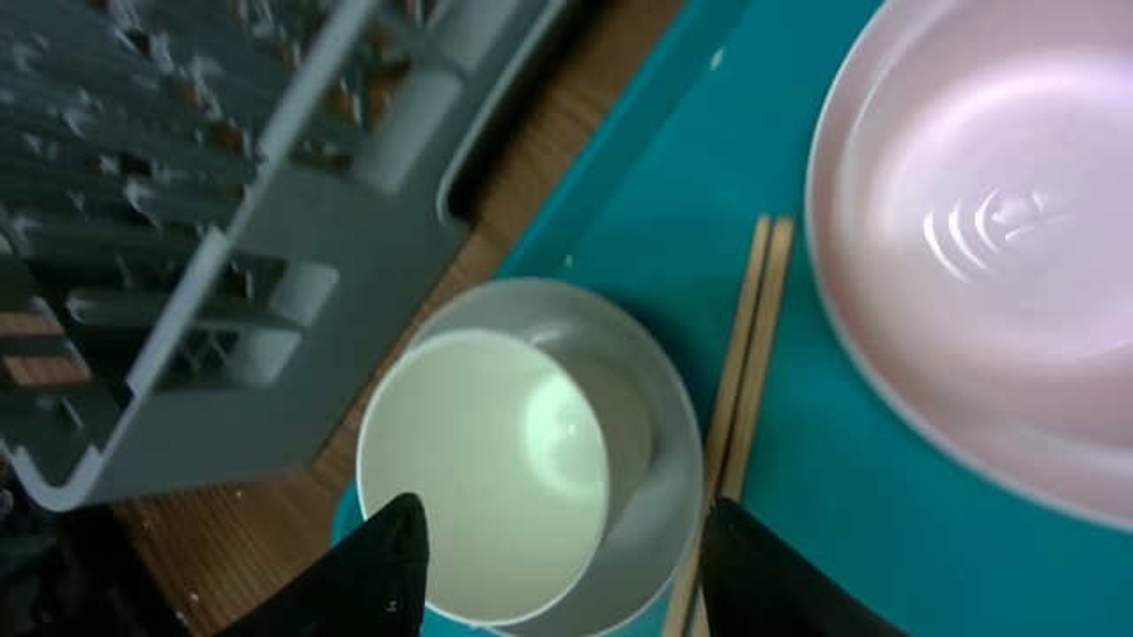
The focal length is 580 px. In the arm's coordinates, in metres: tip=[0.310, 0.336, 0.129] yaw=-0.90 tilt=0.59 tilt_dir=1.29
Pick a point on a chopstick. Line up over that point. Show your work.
Chopstick: at (762, 292)
Where the gripper would land: (670, 439)
Gap right in the picture ≈ 0.026 m
Gap up in the picture ≈ 0.047 m
Picture right, in the arm's axes = (cos(yaw), sin(yaw)) = (cos(-0.90), sin(-0.90)) = (0.622, -0.783)
Picture up, in the arm's axes = (-sin(yaw), cos(yaw)) = (0.783, 0.622)
Move = gap right × picture right + gap up × picture up = 0.026 × (0.622, -0.783) + 0.047 × (0.783, 0.622) = (0.053, 0.009) m
Goal = tip + move = (0.310, 0.336) + (0.053, 0.009) = (0.363, 0.345) m
Length of the move = √(0.053² + 0.009²) = 0.054 m
Lined up already (within 0.02 m)? 0.054 ≥ 0.02, so no
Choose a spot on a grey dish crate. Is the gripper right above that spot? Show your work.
Grey dish crate: at (245, 229)
Where the gripper would land: (670, 439)
Gap right in the picture ≈ -0.122 m
Gap up in the picture ≈ 0.065 m
Picture right, in the arm's axes = (cos(yaw), sin(yaw)) = (cos(-0.90), sin(-0.90)) = (0.622, -0.783)
Picture up, in the arm's axes = (-sin(yaw), cos(yaw)) = (0.783, 0.622)
Move = gap right × picture right + gap up × picture up = -0.122 × (0.622, -0.783) + 0.065 × (0.783, 0.622) = (-0.025, 0.136) m
Goal = tip + move = (0.310, 0.336) + (-0.025, 0.136) = (0.285, 0.472) m
Length of the move = √((-0.025)² + 0.136²) = 0.138 m
Lined up (within 0.02 m)? 0.138 ≥ 0.02, so no
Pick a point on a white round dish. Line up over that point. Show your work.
White round dish: at (969, 184)
Where the gripper would land: (670, 439)
Gap right in the picture ≈ 0.090 m
Gap up in the picture ≈ 0.081 m
Picture right, in the arm's axes = (cos(yaw), sin(yaw)) = (cos(-0.90), sin(-0.90)) = (0.622, -0.783)
Picture up, in the arm's axes = (-sin(yaw), cos(yaw)) = (0.783, 0.622)
Move = gap right × picture right + gap up × picture up = 0.090 × (0.622, -0.783) + 0.081 × (0.783, 0.622) = (0.119, -0.020) m
Goal = tip + move = (0.310, 0.336) + (0.119, -0.020) = (0.429, 0.316) m
Length of the move = √(0.119² + (-0.020)²) = 0.121 m
Lined up already (within 0.02 m)? 0.121 ≥ 0.02, so no
